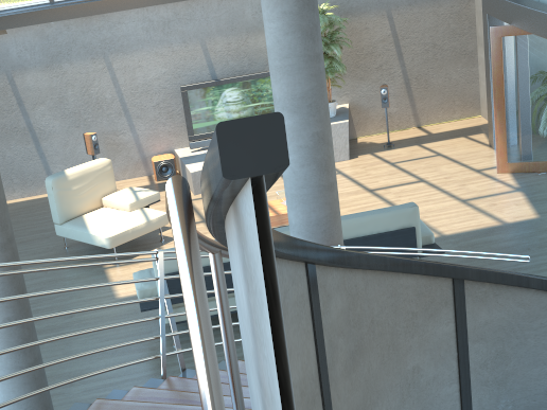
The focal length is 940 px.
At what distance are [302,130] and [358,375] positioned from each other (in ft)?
7.96

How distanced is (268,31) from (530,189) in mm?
6699

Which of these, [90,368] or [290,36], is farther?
[90,368]

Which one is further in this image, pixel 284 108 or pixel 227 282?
pixel 227 282

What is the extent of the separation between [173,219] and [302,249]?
6.54 ft

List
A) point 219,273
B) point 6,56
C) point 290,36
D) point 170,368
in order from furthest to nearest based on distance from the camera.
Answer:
point 6,56 → point 170,368 → point 290,36 → point 219,273

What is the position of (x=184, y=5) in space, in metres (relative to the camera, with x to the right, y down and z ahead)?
(-1.36, -3.06, 14.47)

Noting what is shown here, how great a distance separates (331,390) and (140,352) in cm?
517

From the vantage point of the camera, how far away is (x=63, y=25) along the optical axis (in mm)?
14173

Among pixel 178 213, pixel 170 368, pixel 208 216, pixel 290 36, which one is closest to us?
pixel 178 213

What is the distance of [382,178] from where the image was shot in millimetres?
13361

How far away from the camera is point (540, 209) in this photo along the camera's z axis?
37.4ft

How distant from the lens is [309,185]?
663cm

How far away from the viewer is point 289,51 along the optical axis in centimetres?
634

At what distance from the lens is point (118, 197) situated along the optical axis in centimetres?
1208

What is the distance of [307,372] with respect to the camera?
3728 millimetres

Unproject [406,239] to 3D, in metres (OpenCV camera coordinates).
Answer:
(1.29, 0.34, 9.22)

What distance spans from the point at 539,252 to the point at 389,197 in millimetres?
2765

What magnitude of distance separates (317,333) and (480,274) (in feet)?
6.54

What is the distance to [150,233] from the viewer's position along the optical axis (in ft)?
40.4

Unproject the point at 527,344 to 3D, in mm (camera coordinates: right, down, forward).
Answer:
(1625, 898, 6111)

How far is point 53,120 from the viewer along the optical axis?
1453 cm

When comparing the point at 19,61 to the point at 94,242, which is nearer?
the point at 94,242
